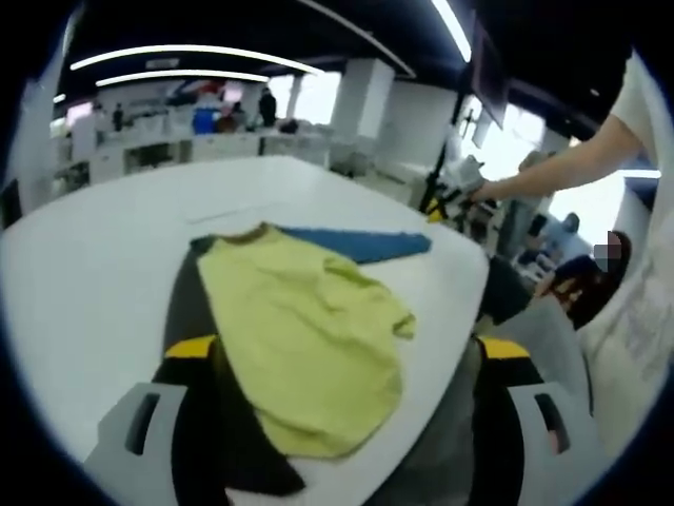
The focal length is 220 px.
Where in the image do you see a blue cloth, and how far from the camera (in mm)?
(358, 244), 511 mm

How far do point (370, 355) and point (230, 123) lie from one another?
2587mm

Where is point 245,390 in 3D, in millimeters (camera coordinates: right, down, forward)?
(-102, 148, 177)

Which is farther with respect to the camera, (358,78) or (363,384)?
(358,78)

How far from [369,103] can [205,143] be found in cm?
325.4

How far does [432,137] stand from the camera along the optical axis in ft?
13.99

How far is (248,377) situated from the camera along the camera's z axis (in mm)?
191

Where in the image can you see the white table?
[94, 274]

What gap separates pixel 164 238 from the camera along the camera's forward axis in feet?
1.15

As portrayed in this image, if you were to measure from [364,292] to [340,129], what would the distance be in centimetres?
456.5

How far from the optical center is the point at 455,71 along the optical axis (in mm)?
2924

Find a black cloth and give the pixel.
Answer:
(237,448)

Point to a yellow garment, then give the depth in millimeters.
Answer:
(306,348), 251 millimeters

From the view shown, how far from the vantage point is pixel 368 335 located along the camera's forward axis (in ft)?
0.96

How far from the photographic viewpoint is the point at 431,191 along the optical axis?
1.00 meters

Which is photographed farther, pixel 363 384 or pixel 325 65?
pixel 325 65

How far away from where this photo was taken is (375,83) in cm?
357.0

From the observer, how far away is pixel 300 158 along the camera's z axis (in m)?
2.28

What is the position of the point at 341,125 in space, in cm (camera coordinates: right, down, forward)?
(-7.8, -246.1, 415.8)

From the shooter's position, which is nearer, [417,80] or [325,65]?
[417,80]

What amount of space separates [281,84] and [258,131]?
17.369ft
